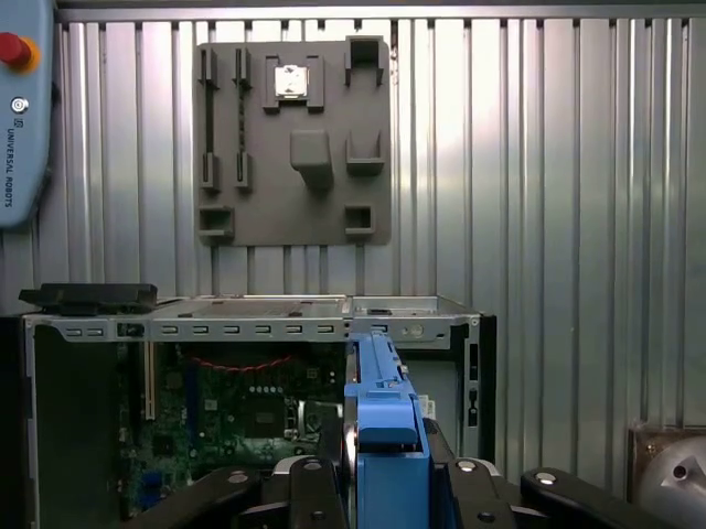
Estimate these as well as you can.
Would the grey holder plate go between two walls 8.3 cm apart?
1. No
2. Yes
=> 1
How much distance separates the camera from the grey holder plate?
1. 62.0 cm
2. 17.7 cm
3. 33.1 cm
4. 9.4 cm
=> 3
